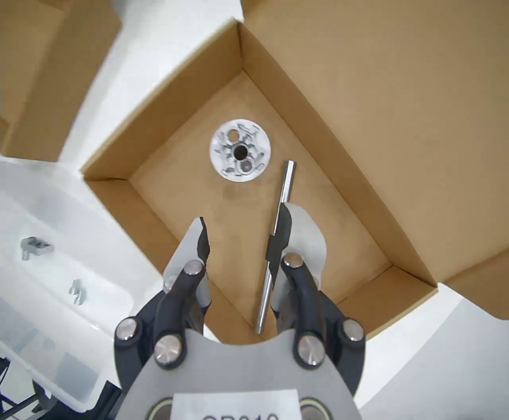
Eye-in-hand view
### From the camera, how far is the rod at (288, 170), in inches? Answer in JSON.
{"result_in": 8.6}

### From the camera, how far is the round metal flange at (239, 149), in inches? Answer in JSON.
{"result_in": 7.1}

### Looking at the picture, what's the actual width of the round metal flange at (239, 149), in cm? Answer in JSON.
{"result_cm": 5.8}

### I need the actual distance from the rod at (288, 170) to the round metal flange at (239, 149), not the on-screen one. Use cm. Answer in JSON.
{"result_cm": 6.9}

